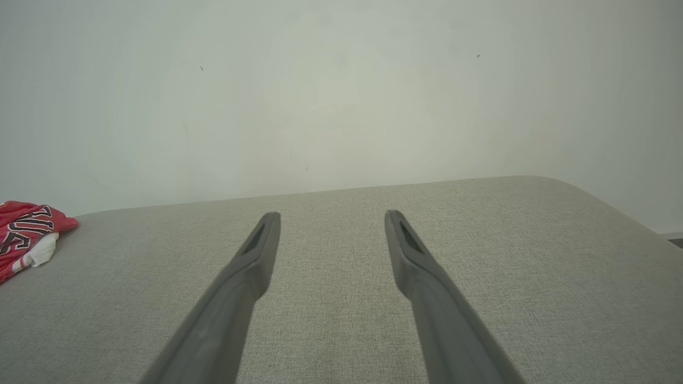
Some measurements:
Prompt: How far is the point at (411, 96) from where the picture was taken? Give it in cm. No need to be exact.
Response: 55 cm

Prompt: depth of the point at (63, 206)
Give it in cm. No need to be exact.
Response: 72 cm

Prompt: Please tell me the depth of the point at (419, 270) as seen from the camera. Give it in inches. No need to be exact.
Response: 3 in

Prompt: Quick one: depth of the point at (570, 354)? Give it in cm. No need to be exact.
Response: 19 cm

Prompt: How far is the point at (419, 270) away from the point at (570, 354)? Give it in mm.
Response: 201 mm

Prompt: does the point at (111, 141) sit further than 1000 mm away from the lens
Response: no

